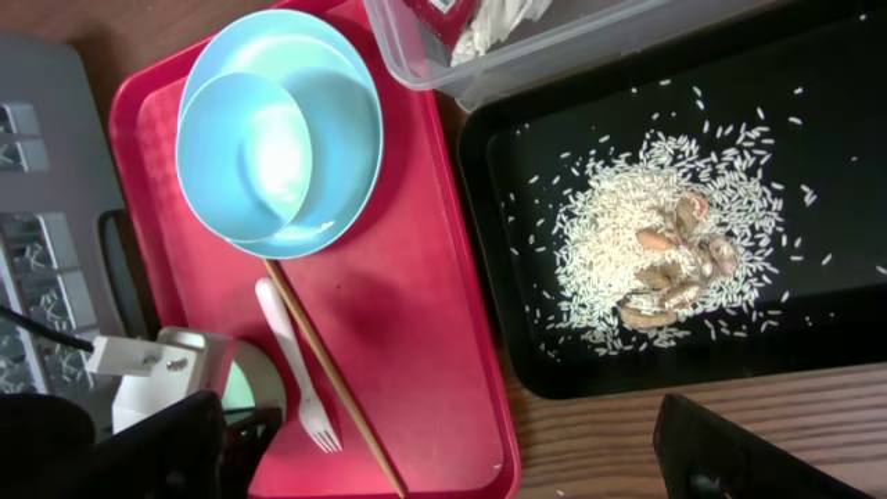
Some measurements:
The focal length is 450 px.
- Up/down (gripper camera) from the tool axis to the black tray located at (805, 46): Up.
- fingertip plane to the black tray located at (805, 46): 0.20 metres.
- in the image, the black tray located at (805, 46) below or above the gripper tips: Above.
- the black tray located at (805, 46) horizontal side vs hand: Right.
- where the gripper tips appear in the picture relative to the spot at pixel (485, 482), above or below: Above.
